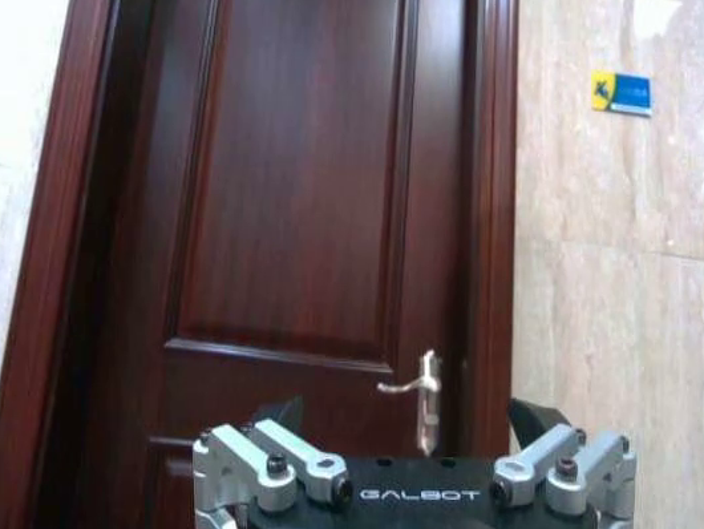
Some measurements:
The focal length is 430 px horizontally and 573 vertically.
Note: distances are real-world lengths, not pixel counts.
[request] What is the distance between the spot at pixel (510, 17) and the spot at pixel (125, 371), measured point to point?
[reply] 90.6 centimeters
[request] Quick one: depth of the spot at pixel (8, 313)?
[reply] 77.7 centimeters
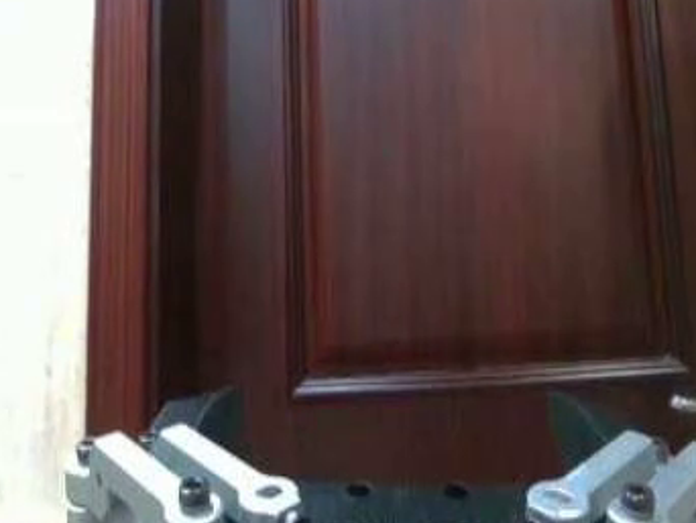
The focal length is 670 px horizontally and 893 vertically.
[request] What is the distance between the spot at pixel (552, 302) and the spot at pixel (403, 235), measured point to point?
[reply] 18.0 centimeters
[request] Quick one: depth of the spot at pixel (619, 88)?
[reply] 75.7 centimeters
